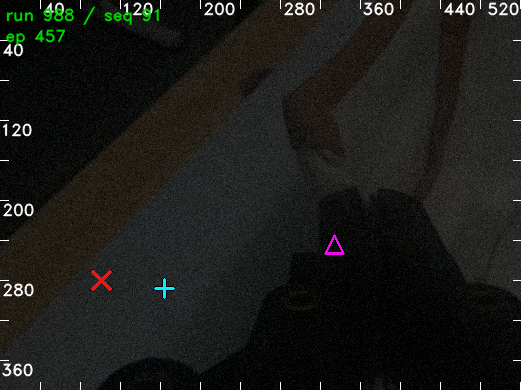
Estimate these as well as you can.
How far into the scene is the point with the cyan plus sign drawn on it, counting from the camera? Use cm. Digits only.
32.2
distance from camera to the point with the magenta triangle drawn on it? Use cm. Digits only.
8.8
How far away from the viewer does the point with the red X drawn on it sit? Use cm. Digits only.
33.8
